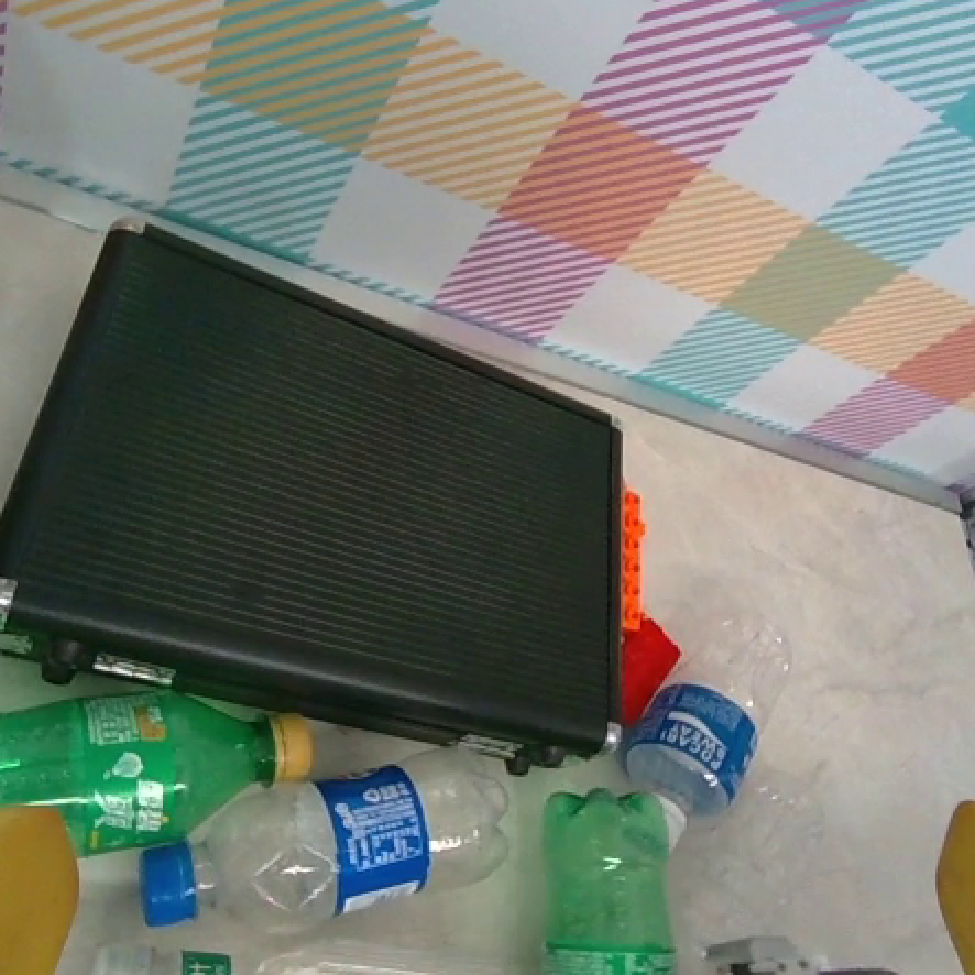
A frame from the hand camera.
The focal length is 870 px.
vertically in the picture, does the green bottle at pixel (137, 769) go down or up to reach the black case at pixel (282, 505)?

Up.

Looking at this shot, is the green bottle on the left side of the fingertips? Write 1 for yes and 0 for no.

1

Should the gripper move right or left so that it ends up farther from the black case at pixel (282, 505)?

Right.

